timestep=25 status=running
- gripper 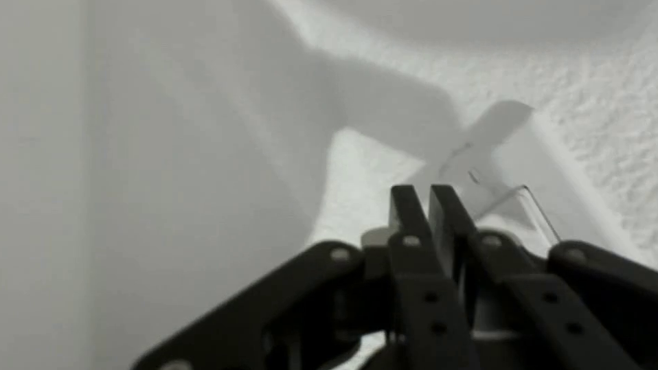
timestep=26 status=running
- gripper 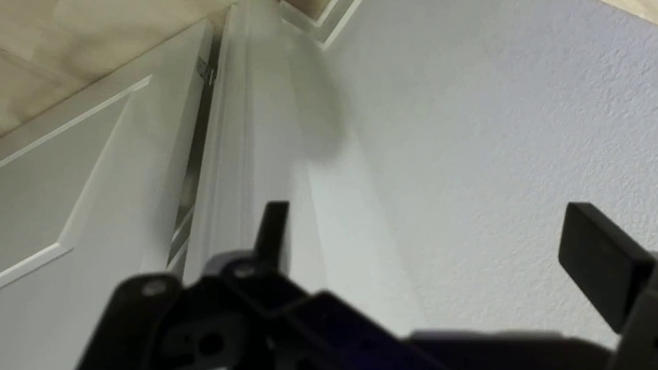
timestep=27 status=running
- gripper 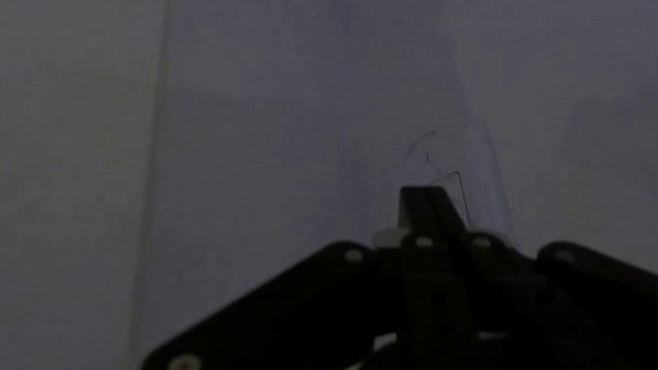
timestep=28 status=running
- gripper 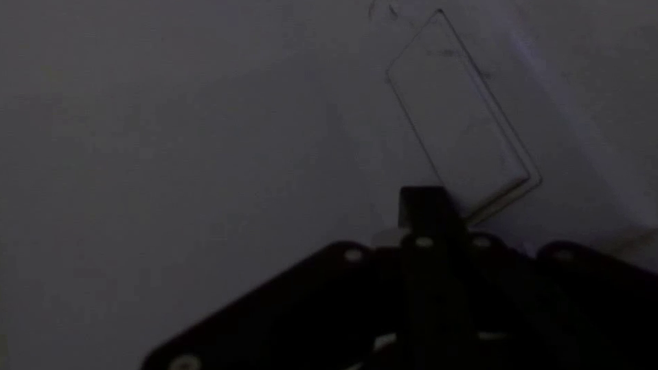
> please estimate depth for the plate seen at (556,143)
The camera's distance to the plate seen at (556,143) comes out to 13.5cm.
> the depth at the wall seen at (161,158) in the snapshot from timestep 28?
Relative to the camera, the wall seen at (161,158) in the snapshot from timestep 28 sits at a depth of 17.1cm.
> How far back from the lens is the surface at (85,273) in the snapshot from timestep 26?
Measured from the camera, the surface at (85,273) in the snapshot from timestep 26 is 57.9cm away.
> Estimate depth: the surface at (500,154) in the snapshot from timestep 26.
The depth at the surface at (500,154) in the snapshot from timestep 26 is 56.6cm.
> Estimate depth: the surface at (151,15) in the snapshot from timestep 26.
The surface at (151,15) in the snapshot from timestep 26 has a depth from the camera of 129.8cm.
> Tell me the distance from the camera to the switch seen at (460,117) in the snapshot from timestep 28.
The depth of the switch seen at (460,117) in the snapshot from timestep 28 is 16.0cm.
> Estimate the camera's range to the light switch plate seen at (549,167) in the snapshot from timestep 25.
The camera is separated from the light switch plate seen at (549,167) in the snapshot from timestep 25 by 18.6cm.
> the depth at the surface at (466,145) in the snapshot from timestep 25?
The surface at (466,145) in the snapshot from timestep 25 has a depth from the camera of 21.7cm.
